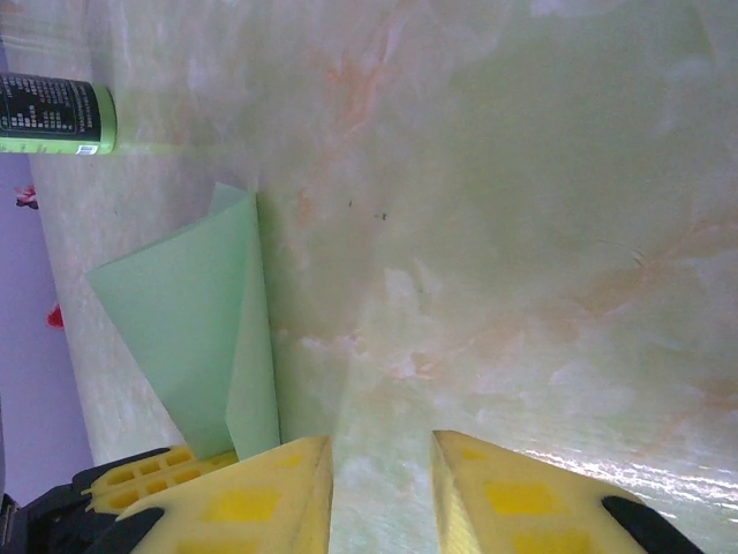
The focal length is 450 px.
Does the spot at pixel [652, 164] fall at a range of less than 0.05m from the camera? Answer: no
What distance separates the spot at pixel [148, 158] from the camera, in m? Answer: 0.288m
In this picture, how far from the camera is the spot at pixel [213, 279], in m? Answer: 0.196m
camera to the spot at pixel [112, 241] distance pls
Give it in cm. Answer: 36.8cm
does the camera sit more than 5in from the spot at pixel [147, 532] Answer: no
